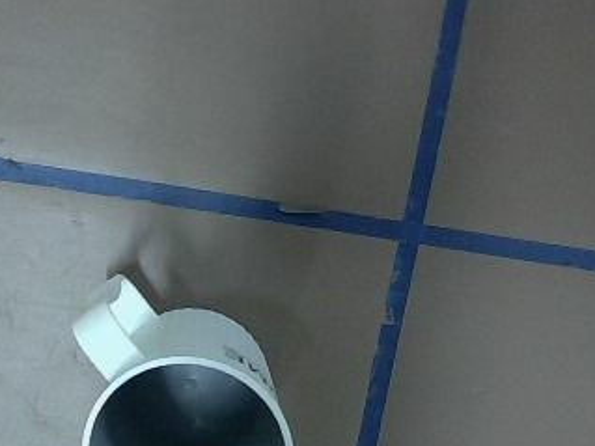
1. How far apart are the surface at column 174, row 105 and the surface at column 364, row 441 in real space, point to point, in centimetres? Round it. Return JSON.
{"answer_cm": 19}
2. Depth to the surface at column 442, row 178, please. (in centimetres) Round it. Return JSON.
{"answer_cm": 41}
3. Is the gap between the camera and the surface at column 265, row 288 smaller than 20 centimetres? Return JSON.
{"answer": false}
